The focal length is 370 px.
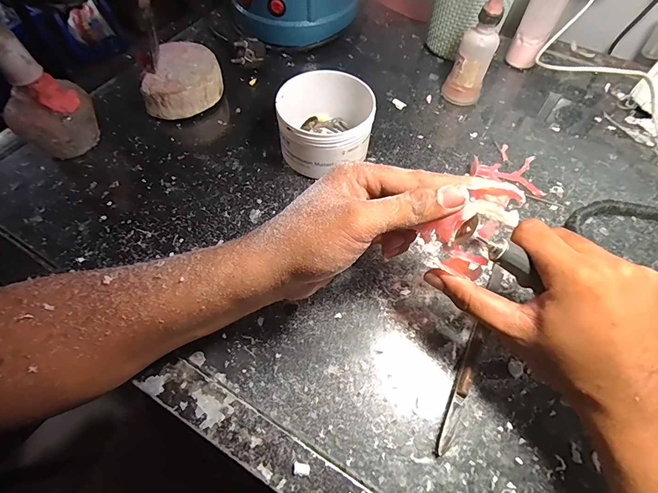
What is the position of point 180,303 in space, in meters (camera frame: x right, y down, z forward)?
(-0.091, 0.035, 0.222)

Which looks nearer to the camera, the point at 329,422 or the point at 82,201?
the point at 329,422

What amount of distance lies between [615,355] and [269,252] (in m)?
0.197

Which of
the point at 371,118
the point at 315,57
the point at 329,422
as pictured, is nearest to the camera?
the point at 329,422

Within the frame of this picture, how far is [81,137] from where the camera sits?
14.45 inches

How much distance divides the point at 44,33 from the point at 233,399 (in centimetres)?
77.4

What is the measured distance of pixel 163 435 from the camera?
1.594 feet

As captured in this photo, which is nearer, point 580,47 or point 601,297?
point 601,297

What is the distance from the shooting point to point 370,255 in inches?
12.97

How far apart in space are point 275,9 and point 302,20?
0.035m

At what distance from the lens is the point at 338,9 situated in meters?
0.479

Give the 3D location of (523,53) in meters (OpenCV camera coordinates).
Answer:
(0.238, -0.237, 0.462)

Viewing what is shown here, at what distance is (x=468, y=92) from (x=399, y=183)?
0.262 metres

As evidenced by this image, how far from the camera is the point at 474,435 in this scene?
10.09 inches

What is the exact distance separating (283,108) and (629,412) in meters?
0.348

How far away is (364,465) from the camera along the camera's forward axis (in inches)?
9.68

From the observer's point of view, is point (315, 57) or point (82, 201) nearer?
point (82, 201)

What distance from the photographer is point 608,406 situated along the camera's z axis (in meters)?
0.204

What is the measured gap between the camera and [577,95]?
17.92 inches

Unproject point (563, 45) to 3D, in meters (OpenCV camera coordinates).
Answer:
(0.318, -0.273, 0.510)

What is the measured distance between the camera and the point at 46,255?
322mm

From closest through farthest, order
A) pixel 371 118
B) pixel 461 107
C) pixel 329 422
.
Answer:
pixel 329 422, pixel 371 118, pixel 461 107

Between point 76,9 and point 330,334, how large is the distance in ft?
2.659
